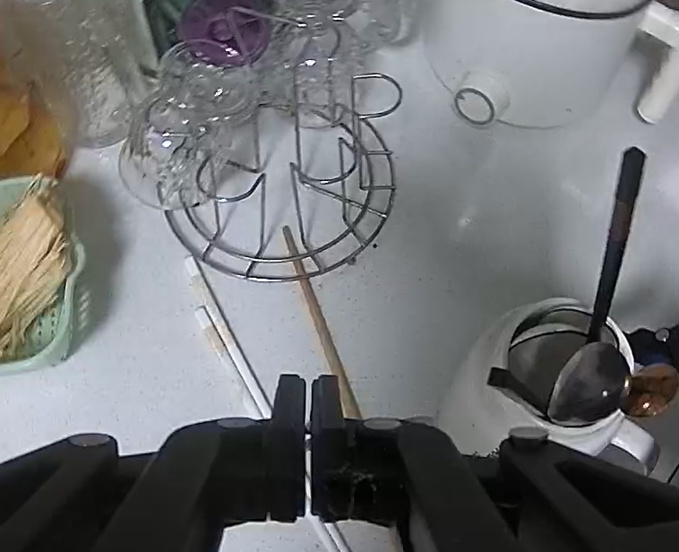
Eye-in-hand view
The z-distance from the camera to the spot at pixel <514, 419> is 29.1 cm.
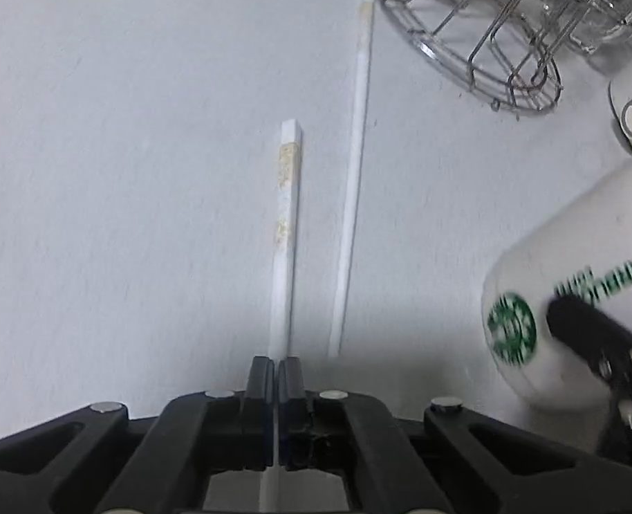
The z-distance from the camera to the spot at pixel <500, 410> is 21.1 cm.
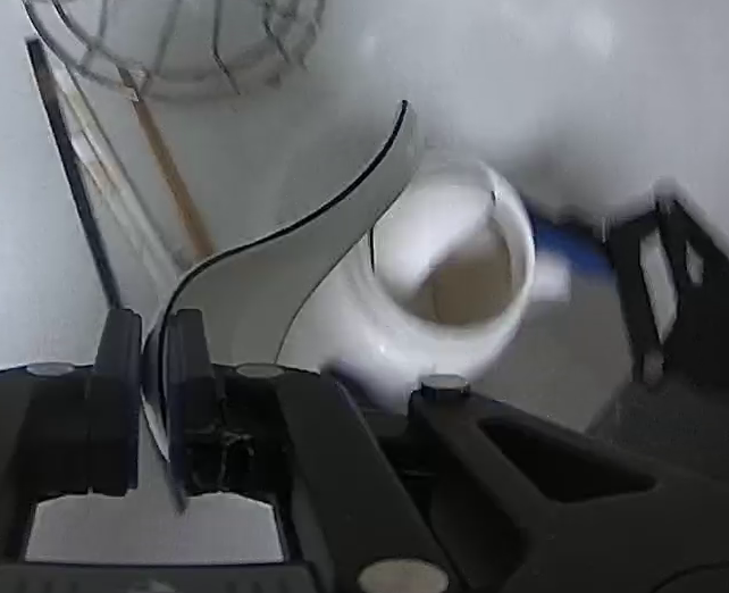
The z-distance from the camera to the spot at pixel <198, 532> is 36.2 cm.
